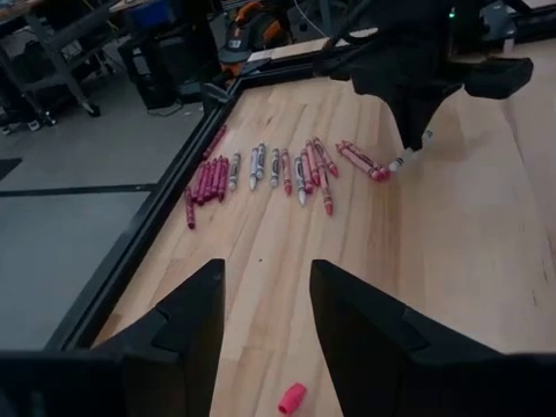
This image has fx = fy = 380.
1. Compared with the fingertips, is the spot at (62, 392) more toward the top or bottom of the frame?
bottom
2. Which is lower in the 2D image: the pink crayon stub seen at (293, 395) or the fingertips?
the pink crayon stub seen at (293, 395)
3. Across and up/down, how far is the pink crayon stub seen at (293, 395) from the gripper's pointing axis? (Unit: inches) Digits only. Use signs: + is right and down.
1.1, 6.2
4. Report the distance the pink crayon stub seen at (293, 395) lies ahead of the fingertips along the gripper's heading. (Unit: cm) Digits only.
10.8
